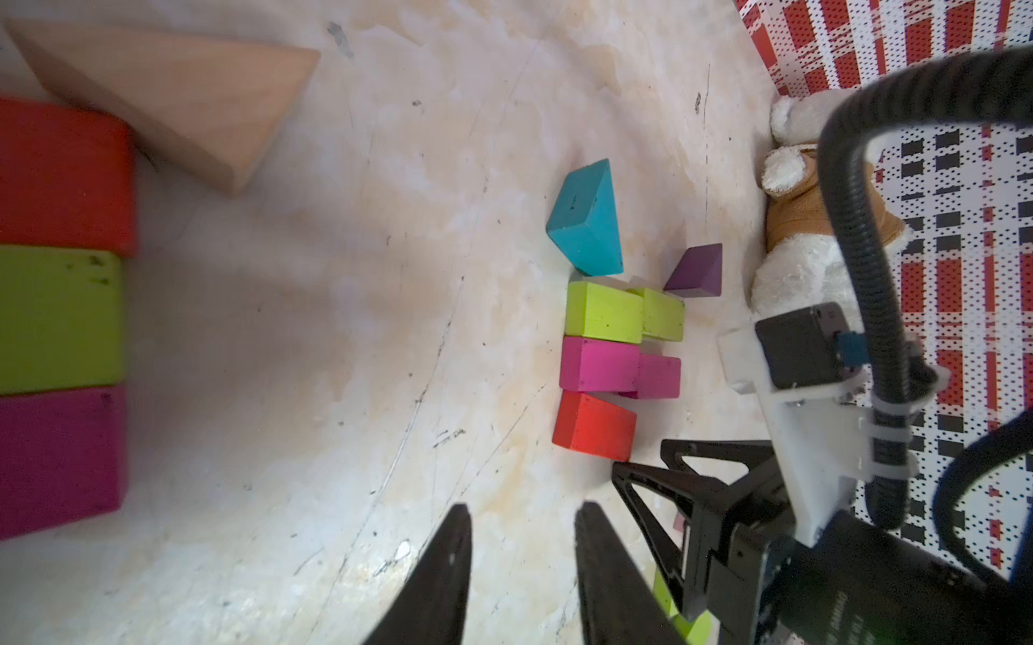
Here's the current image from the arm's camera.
Hey, how wide's the teal triangle seen at (x=587, y=218)? Use a full sentence.
The breadth of the teal triangle seen at (x=587, y=218) is about 3.8 cm.
I'd like to know the distance between the white bracket seen at (x=805, y=436) and the teal triangle seen at (x=587, y=218). Use a full sentence.
The estimated distance from the teal triangle seen at (x=587, y=218) to the white bracket seen at (x=805, y=436) is 13.4 cm.
